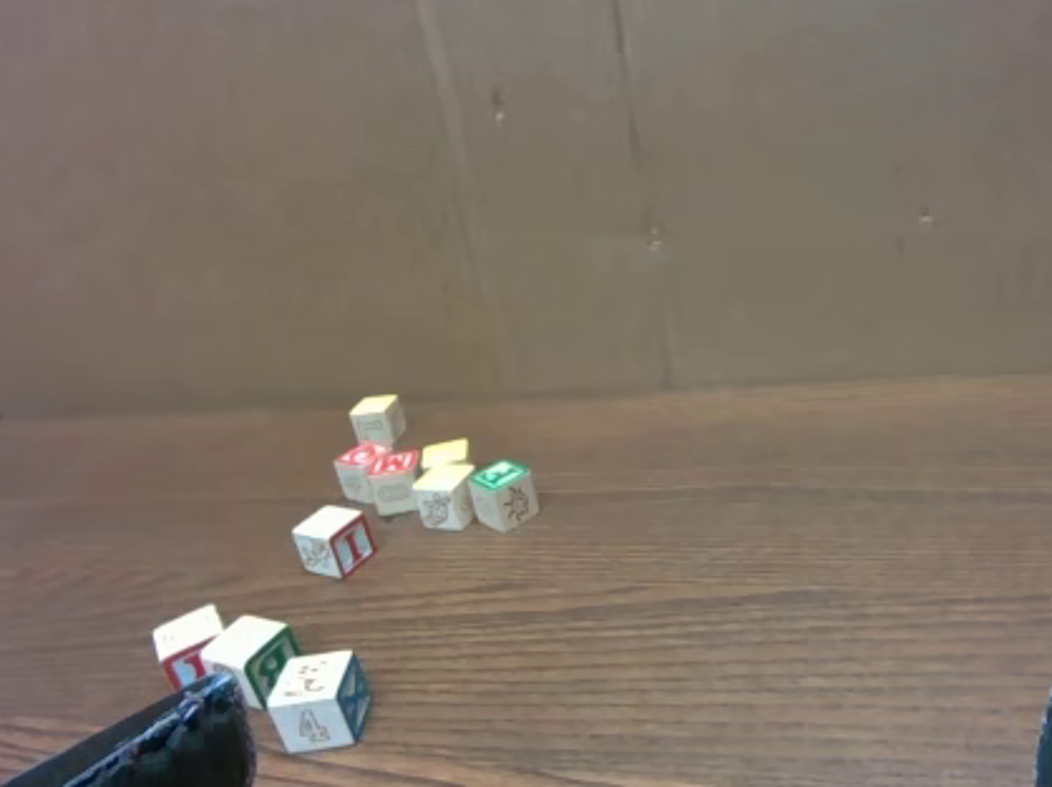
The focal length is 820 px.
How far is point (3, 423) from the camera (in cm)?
85.3
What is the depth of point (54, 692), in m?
0.42
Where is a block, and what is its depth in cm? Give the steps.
Position in the image: (320, 702)
Edges: (268, 710), (369, 693)
Span in the image = sqrt((369 - 268)**2 + (710 - 693)**2) = 102 px
Physical span ~ 4.2 cm
Depth = focal length * physical span / span in the image = 820 * 4.2 / 102 = 33.8 cm
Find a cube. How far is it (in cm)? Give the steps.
Position in the image: (335, 541)
Edges: (302, 563), (367, 519)
Span in the image = sqrt((367 - 302)**2 + (563 - 519)**2) = 78 px
Physical span ~ 4.5 cm
Depth = focal length * physical span / span in the image = 820 * 4.5 / 78 = 47.3 cm
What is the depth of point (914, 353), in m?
0.59
